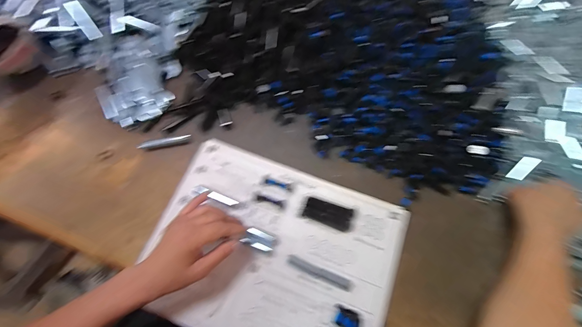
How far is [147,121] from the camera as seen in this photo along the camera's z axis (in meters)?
0.514

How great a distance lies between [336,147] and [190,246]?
29.7cm

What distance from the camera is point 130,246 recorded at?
1.396 feet

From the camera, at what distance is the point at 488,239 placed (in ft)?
1.324

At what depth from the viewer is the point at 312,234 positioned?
1.346 feet

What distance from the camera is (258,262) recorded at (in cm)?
39.5

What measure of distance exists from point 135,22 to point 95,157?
33.8cm

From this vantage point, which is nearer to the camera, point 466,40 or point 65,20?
point 466,40

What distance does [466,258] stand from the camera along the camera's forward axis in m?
0.410

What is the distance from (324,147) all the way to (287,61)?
0.182m

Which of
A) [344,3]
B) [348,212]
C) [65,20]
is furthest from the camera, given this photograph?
[65,20]

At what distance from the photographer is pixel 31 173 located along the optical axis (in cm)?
46.8

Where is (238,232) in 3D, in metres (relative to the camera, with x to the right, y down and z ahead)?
(-0.073, 0.096, 0.349)

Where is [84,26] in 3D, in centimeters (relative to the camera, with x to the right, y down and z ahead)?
(-46.0, -30.8, 56.9)

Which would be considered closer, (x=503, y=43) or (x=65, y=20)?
(x=503, y=43)

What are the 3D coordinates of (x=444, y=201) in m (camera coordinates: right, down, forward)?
(0.274, 0.068, 0.446)

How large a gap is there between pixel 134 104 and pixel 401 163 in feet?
1.722

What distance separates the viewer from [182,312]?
36.4cm

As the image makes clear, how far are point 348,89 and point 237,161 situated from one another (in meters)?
0.246

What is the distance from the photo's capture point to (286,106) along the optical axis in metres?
0.505

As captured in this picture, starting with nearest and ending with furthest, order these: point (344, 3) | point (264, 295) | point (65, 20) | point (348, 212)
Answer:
point (264, 295) → point (348, 212) → point (344, 3) → point (65, 20)

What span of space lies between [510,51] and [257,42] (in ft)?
1.566

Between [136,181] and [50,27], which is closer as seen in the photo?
[136,181]
